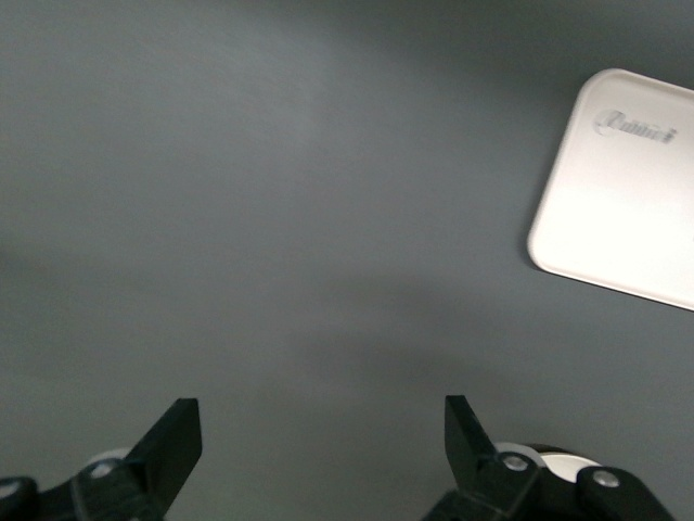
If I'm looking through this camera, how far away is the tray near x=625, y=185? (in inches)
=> 18.4 in
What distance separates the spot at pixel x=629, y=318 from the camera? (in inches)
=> 19.8 in
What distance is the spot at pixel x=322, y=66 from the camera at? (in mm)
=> 442 mm
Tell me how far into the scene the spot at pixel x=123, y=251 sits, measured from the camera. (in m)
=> 0.483 m
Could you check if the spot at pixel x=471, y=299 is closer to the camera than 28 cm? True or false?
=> false
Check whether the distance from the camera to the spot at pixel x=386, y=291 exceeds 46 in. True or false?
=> false
